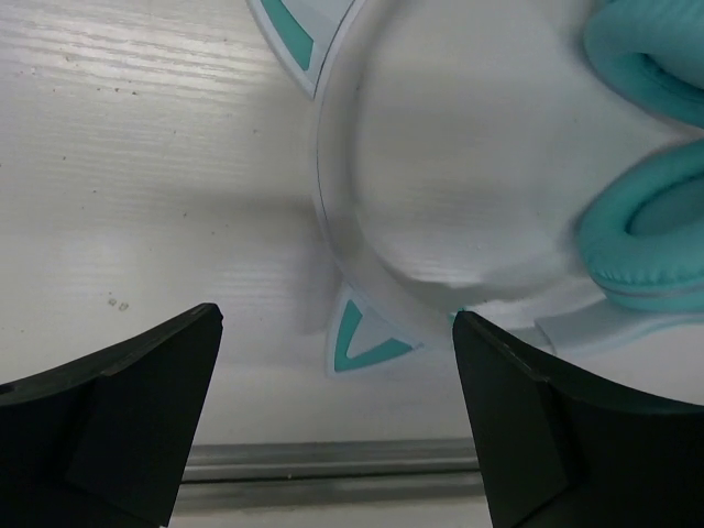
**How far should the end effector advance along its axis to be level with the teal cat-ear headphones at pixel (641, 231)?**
Approx. 5.2 centimetres.

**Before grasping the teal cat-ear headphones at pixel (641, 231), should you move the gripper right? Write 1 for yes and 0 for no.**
1

